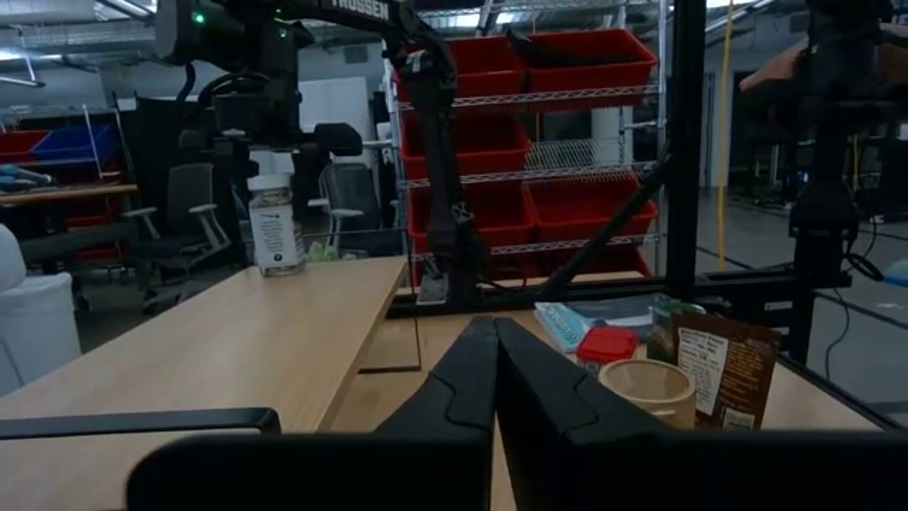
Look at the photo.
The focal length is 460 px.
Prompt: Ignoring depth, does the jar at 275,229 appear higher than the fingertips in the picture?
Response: Yes.

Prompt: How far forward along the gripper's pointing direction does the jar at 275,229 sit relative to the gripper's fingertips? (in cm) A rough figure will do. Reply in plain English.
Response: About 37 cm along the axis.

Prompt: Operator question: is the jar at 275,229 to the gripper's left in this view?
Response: yes

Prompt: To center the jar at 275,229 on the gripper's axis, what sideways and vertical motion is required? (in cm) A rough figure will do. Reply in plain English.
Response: The gripper should go 20 cm to the left and 8 cm down.

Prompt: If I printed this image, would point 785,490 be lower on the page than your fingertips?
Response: Yes.

